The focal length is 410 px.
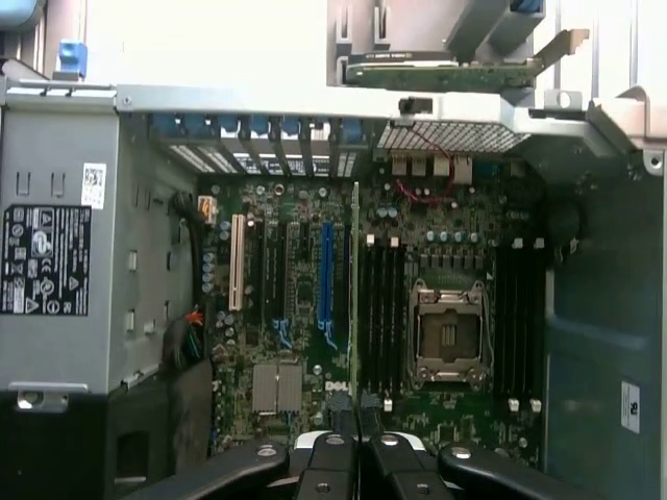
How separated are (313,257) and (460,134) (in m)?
0.165

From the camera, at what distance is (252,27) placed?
16.00 inches

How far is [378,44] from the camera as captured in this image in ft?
1.251

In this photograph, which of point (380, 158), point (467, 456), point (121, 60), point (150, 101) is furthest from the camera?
point (121, 60)

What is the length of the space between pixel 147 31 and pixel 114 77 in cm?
5.7

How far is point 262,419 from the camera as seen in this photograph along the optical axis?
0.378 metres

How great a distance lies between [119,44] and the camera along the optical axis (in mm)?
403

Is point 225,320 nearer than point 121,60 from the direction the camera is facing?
Yes

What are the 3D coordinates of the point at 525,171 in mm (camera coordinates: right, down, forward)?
(176, -76, 372)

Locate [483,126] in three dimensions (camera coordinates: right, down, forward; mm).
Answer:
(107, -91, 289)

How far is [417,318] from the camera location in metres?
0.378

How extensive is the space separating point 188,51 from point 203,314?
0.853ft

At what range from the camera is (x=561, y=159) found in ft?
0.991

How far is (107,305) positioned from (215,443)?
20.1cm

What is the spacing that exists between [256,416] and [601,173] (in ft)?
1.137

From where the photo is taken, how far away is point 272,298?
0.380 meters

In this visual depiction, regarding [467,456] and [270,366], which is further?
[270,366]

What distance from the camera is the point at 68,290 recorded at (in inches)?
9.24

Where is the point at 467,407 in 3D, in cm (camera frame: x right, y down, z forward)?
(12.6, 14.3, 38.2)

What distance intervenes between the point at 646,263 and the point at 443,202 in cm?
16.9

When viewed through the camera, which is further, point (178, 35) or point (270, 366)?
point (178, 35)

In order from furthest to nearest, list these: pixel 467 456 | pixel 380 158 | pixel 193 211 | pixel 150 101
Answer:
pixel 380 158 → pixel 193 211 → pixel 150 101 → pixel 467 456

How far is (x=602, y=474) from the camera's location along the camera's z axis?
0.981 ft
